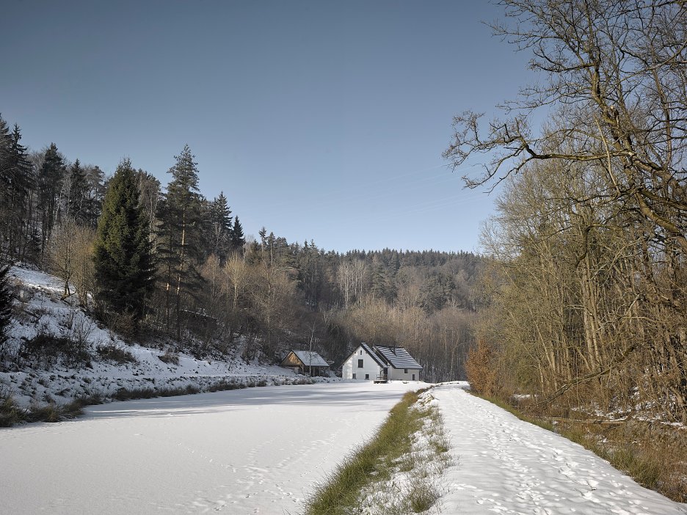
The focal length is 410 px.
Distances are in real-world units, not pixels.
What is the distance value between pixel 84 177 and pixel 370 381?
44465 millimetres

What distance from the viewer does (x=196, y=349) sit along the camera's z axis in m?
36.7

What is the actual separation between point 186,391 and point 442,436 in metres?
18.7

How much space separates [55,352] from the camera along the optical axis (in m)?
18.4

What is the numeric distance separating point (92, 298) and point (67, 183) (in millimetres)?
24502

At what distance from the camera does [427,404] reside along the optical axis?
57.3 ft

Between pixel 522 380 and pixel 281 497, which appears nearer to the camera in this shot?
pixel 281 497

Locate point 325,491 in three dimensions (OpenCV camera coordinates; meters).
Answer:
(-0.24, 3.18, 5.50)

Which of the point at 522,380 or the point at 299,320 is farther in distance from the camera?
the point at 299,320

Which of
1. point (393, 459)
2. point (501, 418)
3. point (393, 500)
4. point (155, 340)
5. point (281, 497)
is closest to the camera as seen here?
point (393, 500)

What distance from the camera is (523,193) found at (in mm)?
15125

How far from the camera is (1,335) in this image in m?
13.9

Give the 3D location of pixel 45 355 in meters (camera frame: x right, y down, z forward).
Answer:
(-12.95, 4.26, 17.67)

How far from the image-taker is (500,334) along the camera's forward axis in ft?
67.7

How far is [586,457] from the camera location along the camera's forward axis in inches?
249

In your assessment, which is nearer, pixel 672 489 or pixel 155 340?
pixel 672 489

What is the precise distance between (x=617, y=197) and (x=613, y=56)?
1.86m

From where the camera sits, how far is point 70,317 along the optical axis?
23094 mm

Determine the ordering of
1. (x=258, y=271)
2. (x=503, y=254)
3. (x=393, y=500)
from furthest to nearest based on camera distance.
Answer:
(x=258, y=271), (x=503, y=254), (x=393, y=500)

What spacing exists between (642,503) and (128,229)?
3074cm

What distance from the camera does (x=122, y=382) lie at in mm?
19141

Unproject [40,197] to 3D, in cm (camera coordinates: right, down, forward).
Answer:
(-3467, -685, 4650)

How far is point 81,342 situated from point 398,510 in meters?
20.8
